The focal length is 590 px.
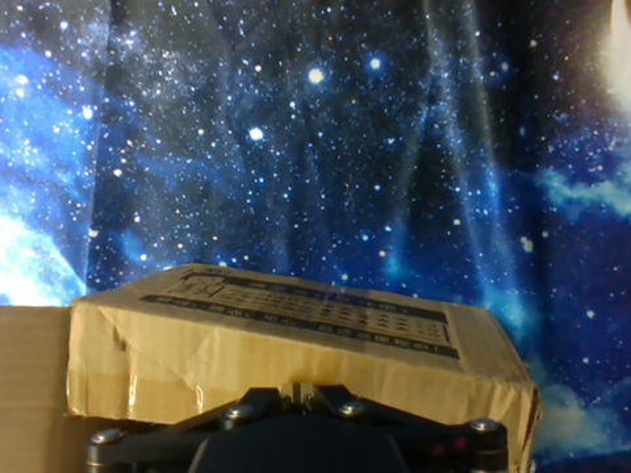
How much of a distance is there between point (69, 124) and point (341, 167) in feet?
0.612

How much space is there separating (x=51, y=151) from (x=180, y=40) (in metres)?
0.118

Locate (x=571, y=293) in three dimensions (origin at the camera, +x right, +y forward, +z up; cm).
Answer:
(15.7, 36.9, -3.5)

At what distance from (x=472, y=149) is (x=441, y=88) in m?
0.041

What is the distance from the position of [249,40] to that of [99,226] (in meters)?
0.161

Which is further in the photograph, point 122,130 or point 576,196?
point 122,130

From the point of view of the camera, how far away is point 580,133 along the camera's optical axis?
1.167 feet

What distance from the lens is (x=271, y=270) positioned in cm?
39.4

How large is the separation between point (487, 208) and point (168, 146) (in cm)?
20.8

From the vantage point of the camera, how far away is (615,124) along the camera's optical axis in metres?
0.353

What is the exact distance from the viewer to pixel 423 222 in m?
0.375

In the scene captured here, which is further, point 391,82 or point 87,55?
point 87,55

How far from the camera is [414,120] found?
14.48 inches

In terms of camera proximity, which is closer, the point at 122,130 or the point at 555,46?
the point at 555,46

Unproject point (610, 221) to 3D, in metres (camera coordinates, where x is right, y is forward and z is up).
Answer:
(0.177, 0.360, 0.009)

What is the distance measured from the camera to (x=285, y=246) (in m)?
0.390

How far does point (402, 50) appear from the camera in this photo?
0.363 metres

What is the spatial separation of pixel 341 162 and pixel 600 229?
162 mm

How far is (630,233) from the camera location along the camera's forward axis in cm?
36.0

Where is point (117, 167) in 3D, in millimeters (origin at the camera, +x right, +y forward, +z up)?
(-133, 398, 46)

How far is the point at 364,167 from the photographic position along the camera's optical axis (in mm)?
376
